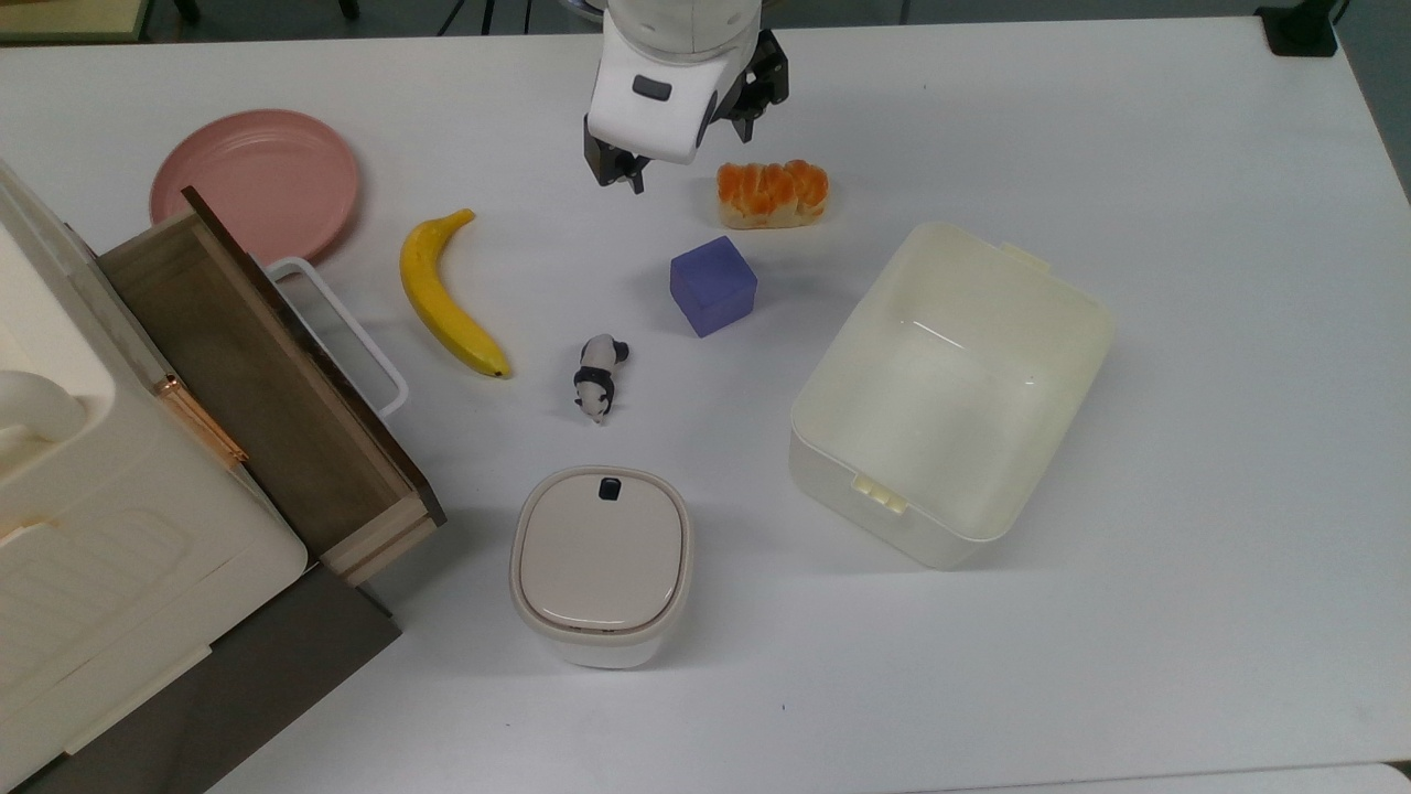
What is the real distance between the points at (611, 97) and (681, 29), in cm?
5.7
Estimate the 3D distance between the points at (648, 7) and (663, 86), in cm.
4.7
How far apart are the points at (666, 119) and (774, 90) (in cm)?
17.6
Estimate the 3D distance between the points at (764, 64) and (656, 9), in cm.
17.8
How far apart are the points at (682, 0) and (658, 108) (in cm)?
7.0
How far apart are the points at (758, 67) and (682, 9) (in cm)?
17.9
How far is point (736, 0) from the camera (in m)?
0.512
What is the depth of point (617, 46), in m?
0.544
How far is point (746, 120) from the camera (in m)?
0.722
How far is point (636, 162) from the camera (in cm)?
69.3
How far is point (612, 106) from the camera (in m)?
0.547
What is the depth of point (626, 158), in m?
0.700
